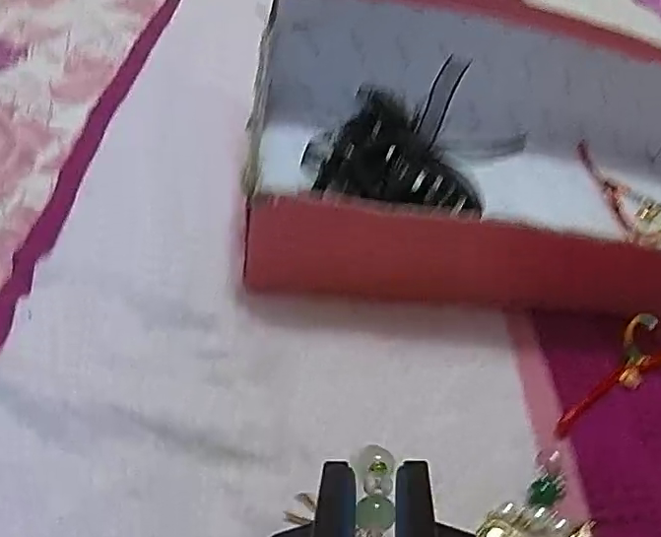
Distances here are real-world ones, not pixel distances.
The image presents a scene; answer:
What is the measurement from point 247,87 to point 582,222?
20.8cm

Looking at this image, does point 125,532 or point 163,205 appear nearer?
point 125,532

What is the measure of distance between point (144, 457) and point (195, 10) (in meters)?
0.397

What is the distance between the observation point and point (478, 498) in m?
0.175

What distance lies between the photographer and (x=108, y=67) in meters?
0.351

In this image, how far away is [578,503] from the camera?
175mm

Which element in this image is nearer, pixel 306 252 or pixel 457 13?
pixel 306 252

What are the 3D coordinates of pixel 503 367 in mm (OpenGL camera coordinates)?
(64, -36, -216)

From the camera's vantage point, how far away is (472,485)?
178mm

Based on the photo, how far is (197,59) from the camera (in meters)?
0.377

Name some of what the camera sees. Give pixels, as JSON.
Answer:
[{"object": "pale green bead bracelet", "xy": [374, 507]}]

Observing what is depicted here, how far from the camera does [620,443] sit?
193 mm

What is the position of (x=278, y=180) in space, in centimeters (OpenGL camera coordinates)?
(-2.5, 4.1, -28.4)

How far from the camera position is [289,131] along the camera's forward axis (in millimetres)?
322

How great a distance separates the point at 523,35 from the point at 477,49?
0.093 feet

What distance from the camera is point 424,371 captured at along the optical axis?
21.0 centimetres

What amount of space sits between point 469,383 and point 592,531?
0.068m

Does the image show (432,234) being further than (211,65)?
No
